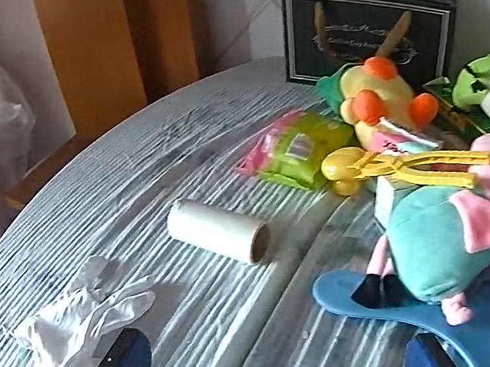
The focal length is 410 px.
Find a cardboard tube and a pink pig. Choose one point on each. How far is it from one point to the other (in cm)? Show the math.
Cardboard tube: at (219, 232), depth ≈ 39.0 cm
Pink pig: at (475, 224), depth ≈ 29.8 cm
Gap in the image plane ≈ 21.2 cm
Depth gap = 39.0 − 29.8 = 9.2 cm
Distance = √(gap in the image plane² + depth gap²) = √(21.2² + 9.2²) = 23.1 cm
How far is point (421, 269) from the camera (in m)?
0.321
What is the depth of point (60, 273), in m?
0.411
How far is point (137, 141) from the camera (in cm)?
59.0
